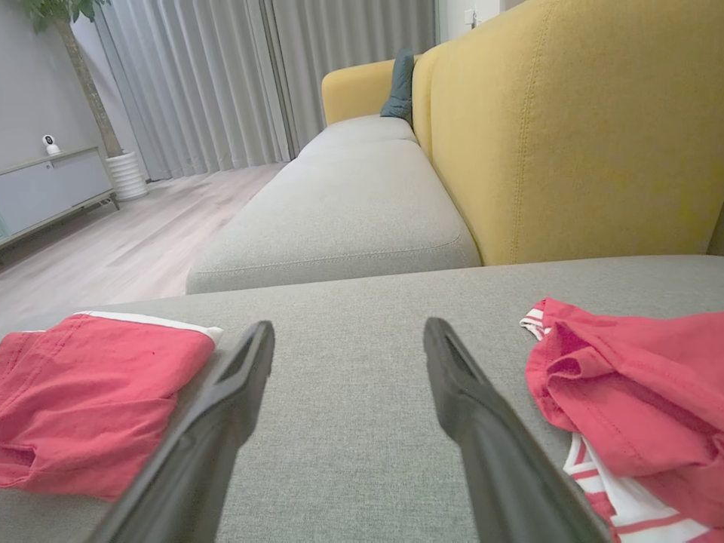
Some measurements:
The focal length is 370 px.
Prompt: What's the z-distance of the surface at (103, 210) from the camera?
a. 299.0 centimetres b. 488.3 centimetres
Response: a

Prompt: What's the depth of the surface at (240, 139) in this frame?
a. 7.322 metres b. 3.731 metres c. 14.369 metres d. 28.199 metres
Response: b

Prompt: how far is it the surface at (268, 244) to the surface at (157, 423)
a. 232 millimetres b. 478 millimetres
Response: b

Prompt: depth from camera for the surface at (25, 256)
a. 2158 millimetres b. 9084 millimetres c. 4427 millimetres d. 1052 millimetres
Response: a

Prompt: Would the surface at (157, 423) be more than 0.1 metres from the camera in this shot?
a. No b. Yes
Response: b

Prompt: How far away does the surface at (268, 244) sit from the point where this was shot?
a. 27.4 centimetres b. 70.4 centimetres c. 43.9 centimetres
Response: b

